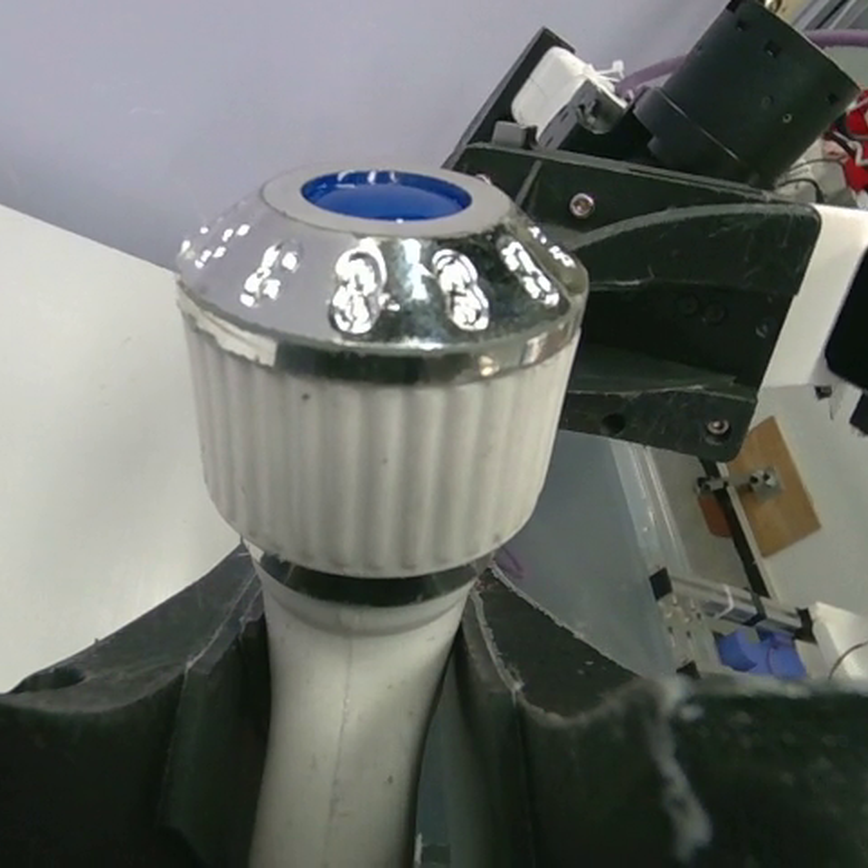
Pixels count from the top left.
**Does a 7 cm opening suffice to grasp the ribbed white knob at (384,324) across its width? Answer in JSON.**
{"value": true}

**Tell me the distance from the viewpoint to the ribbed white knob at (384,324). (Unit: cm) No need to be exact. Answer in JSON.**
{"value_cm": 6}

